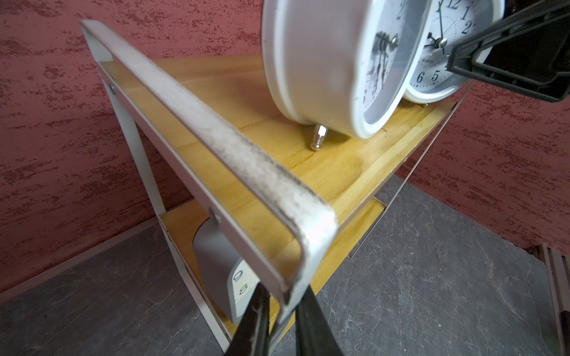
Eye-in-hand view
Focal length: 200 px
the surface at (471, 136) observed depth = 59.2 centimeters
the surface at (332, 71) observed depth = 7.2 centimeters
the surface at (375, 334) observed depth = 34.8 centimeters
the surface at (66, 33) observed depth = 23.5 centimeters
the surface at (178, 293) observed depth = 34.5 centimeters
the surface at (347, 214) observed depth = 8.1 centimeters
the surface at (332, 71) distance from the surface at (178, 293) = 40.5 centimeters
